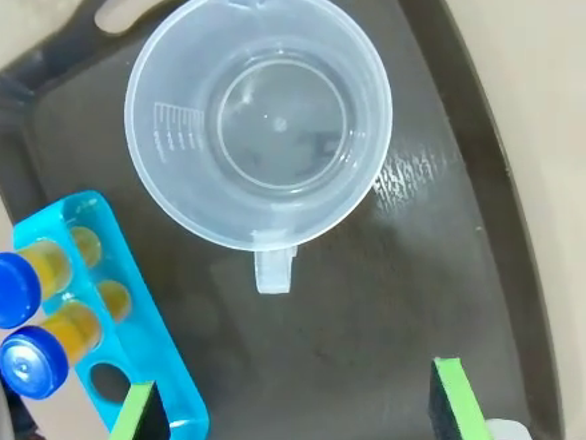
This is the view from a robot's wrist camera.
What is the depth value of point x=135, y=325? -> about 26.4 cm
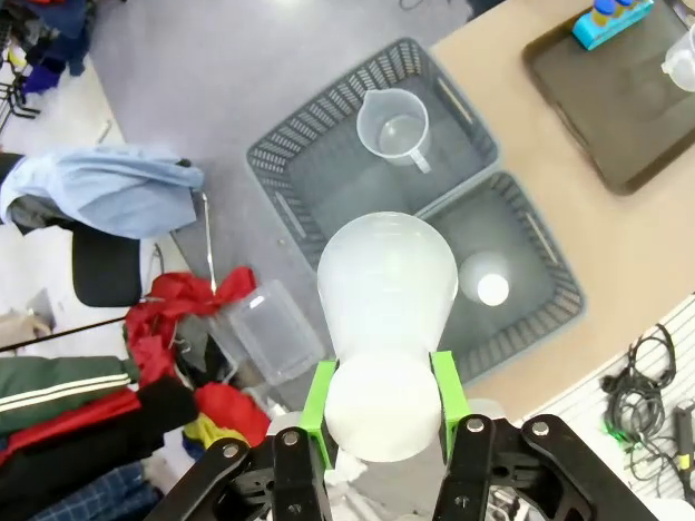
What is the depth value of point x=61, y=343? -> about 204.3 cm
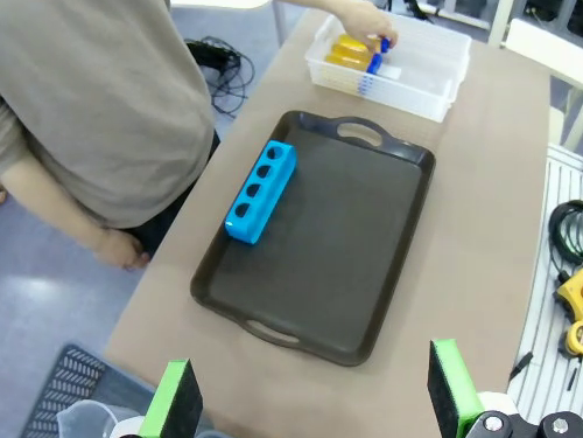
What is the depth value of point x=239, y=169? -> about 74.7 cm
